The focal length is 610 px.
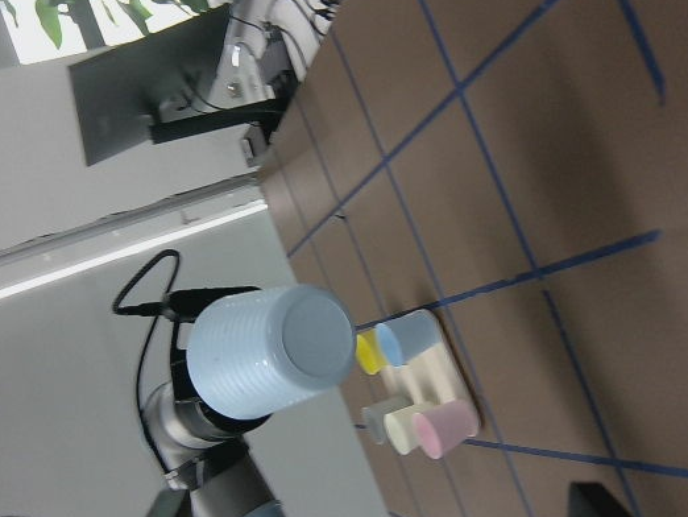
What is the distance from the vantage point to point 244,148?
1642mm

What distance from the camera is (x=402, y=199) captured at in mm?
951

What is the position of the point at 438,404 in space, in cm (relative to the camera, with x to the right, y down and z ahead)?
(16.5, 25.5, 107.0)

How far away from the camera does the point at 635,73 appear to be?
52.2 cm

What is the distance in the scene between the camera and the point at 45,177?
260.4 centimetres

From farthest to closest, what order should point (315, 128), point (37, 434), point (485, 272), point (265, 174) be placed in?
point (37, 434) → point (265, 174) → point (315, 128) → point (485, 272)

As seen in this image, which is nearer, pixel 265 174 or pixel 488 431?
pixel 488 431

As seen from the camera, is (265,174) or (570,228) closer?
(570,228)

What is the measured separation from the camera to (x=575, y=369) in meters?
0.72

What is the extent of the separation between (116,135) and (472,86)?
91.7cm

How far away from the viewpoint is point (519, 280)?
2.478 feet

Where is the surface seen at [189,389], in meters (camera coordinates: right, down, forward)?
(-0.107, 0.091, 0.421)

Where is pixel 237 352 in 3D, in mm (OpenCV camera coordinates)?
(-62, 55, 354)

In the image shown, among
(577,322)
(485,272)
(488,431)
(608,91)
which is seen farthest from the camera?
(488,431)

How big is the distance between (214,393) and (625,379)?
1.553 feet

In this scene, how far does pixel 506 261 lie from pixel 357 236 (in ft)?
1.40

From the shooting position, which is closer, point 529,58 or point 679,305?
point 679,305

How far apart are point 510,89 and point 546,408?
406mm

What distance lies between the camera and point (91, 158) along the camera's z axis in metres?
1.40

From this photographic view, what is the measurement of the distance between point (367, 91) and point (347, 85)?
62 millimetres

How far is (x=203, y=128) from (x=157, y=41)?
0.866 feet

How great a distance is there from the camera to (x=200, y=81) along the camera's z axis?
1.34m

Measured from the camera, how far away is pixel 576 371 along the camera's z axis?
71.7cm
